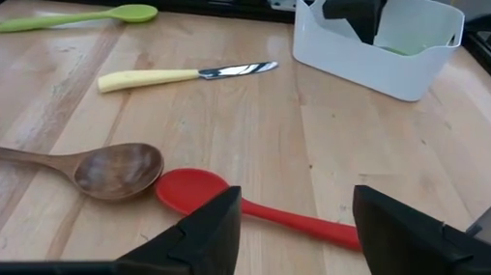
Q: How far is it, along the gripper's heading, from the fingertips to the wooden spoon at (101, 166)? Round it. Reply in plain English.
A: 0.13 metres forward.
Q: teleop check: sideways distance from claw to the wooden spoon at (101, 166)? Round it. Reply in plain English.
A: Estimate: 0.14 metres to the left.
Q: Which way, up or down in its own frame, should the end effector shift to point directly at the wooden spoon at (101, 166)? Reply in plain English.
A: Move down.
